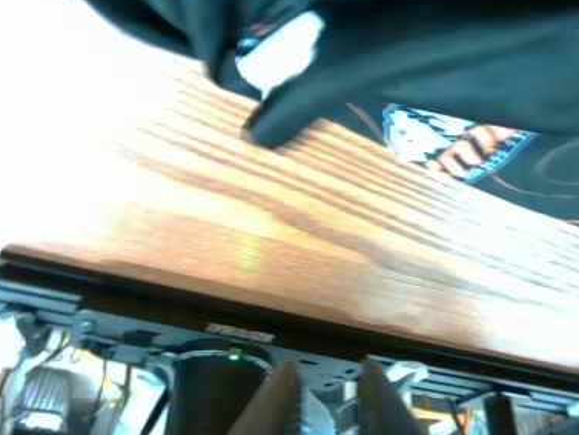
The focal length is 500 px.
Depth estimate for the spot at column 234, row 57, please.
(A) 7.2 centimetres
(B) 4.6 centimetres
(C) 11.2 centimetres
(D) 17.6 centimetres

D

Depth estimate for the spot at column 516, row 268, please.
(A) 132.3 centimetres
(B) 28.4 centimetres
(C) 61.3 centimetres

B

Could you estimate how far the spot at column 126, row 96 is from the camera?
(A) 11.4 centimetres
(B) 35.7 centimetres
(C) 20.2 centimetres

C

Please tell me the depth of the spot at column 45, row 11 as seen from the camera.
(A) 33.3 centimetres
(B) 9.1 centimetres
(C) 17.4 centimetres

C

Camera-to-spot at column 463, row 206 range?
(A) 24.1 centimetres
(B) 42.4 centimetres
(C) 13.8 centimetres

A

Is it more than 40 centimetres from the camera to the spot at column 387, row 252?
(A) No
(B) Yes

A

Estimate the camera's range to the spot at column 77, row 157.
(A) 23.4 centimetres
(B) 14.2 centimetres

A

